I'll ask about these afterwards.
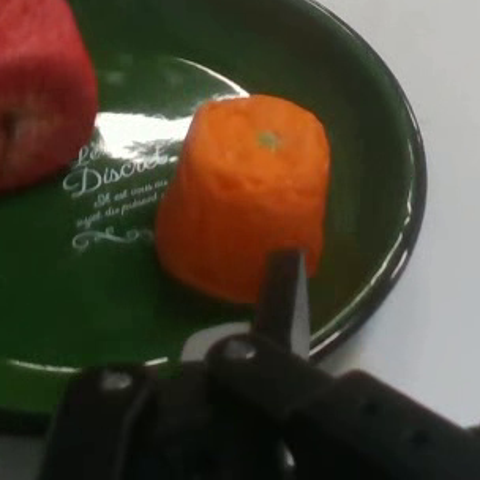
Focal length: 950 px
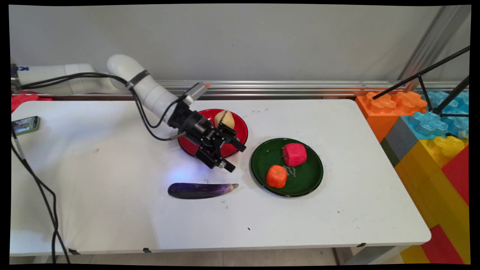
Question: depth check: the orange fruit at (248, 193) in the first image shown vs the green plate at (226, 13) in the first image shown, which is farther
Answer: the green plate

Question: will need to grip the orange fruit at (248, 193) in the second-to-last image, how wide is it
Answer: 5.2 cm

